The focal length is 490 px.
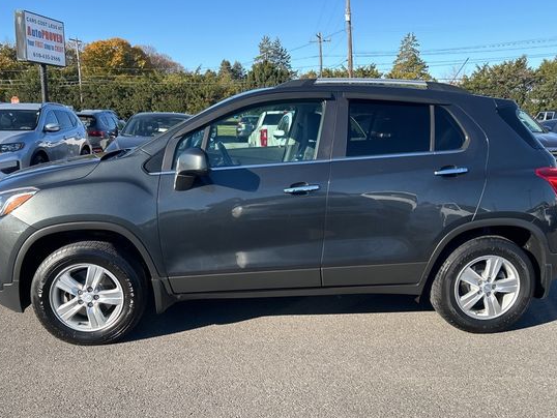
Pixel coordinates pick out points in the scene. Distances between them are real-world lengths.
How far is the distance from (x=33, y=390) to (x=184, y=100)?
43.9 metres

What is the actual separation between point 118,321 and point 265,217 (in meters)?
1.31

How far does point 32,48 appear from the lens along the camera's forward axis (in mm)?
21280

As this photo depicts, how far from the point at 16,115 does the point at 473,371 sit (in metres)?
9.52

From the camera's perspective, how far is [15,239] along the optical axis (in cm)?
333

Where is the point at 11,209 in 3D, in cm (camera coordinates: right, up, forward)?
(-187, 0, 337)

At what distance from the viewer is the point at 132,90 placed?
147ft

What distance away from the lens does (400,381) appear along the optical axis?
313cm

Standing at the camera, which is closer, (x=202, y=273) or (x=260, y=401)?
(x=260, y=401)

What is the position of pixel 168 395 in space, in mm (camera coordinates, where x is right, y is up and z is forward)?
(-672, -1138, 2932)

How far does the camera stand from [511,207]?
3.65 meters

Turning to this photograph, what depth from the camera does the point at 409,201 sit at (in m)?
3.55

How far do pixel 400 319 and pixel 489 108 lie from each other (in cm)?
182

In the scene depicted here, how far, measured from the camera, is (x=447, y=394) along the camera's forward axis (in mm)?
2988

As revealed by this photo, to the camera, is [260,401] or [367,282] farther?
[367,282]

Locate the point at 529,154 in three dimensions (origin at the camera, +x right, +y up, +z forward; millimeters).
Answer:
(1908, 413, 3746)

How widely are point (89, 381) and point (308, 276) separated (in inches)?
64.3

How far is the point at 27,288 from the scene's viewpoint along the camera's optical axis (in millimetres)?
3520

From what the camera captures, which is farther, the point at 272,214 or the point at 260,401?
the point at 272,214

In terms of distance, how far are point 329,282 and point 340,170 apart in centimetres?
84

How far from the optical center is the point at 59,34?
23550 mm
